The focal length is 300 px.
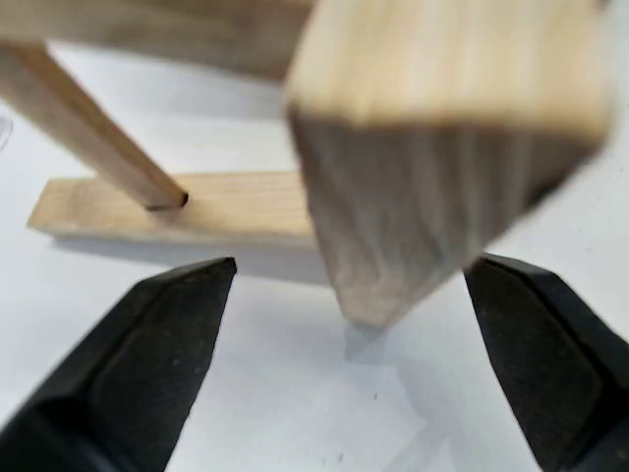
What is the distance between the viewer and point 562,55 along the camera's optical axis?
40mm

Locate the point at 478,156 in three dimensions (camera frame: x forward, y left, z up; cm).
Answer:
(4.3, -2.2, 1.4)

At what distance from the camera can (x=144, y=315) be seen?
0.059m

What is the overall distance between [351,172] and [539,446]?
7.1 cm

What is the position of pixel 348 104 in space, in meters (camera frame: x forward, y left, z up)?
(0.041, -0.004, 0.020)

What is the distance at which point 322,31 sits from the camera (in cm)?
4.5

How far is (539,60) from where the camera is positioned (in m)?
0.040

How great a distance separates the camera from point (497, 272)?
0.250 ft

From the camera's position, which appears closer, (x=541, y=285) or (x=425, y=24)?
(x=425, y=24)

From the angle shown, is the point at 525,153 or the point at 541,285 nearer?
the point at 525,153

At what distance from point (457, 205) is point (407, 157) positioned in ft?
0.049

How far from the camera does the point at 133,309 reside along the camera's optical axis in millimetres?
60

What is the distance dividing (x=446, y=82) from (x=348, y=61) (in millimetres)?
14

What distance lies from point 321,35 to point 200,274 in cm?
6.2

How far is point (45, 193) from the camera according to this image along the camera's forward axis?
0.693 feet

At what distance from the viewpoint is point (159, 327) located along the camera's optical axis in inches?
2.46

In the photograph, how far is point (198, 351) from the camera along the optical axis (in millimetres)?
77

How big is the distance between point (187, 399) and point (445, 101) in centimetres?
8.0

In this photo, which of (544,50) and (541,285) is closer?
(544,50)

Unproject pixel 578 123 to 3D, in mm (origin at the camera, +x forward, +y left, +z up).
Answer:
(37, -32, 16)
